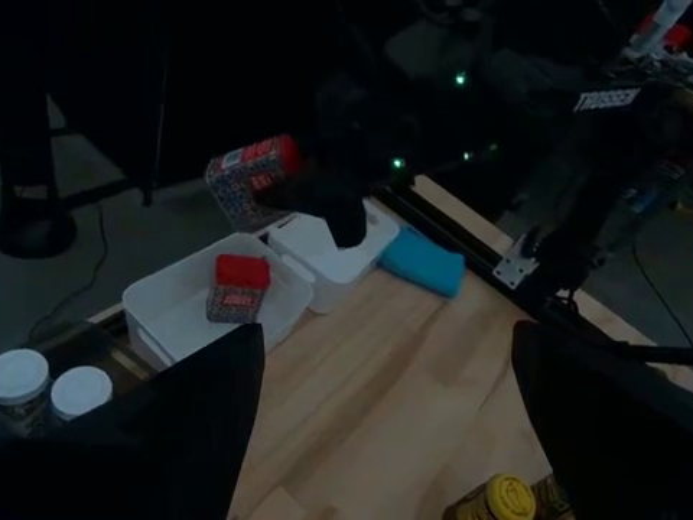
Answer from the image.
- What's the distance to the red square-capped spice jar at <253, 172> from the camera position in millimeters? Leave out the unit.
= 426
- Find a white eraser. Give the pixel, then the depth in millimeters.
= no white eraser visible
